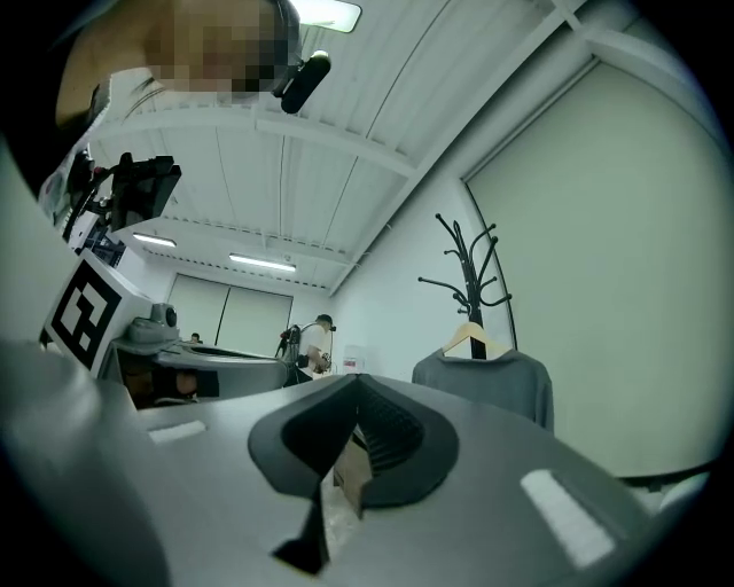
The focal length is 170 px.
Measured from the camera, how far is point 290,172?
5.154ft

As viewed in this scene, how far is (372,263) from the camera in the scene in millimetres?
2579

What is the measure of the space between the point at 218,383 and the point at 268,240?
3083mm

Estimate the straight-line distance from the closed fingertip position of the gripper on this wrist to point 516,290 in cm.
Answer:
112.4

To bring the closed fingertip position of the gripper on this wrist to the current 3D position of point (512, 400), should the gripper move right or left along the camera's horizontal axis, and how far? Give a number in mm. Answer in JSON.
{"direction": "right", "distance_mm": 368}

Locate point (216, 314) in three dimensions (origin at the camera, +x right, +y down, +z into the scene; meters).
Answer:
(-3.861, 0.613, 3.644)

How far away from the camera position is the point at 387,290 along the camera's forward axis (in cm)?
200.4

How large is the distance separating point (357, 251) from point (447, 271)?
1762 millimetres

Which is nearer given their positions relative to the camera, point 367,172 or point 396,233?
point 367,172

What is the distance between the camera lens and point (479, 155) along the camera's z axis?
1014 mm

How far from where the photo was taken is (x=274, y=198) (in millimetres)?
1896

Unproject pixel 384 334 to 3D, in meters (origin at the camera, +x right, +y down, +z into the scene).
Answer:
(0.212, 0.483, 1.894)

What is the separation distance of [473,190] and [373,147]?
35.94 inches

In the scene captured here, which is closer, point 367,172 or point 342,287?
point 367,172

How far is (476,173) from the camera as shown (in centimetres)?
112.6

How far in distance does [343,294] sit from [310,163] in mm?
2765

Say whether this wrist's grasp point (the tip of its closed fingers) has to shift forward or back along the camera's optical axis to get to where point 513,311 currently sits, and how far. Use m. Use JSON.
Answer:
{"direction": "forward", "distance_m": 0.706}

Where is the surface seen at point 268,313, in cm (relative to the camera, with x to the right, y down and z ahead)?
(-252.3, 58.9, 416.3)

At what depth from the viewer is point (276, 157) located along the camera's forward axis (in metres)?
1.390

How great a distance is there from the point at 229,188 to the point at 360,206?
1.699m

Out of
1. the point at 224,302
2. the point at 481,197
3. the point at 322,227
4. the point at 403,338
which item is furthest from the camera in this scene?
the point at 224,302

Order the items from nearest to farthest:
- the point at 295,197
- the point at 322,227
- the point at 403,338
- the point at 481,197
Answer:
the point at 481,197
the point at 403,338
the point at 295,197
the point at 322,227

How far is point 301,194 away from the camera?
1.858m

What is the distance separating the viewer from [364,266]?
2.892 metres

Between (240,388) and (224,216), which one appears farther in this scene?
(224,216)

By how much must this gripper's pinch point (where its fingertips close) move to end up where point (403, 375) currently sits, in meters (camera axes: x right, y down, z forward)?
(0.344, 0.711, 1.352)

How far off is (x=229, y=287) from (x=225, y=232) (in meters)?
2.294
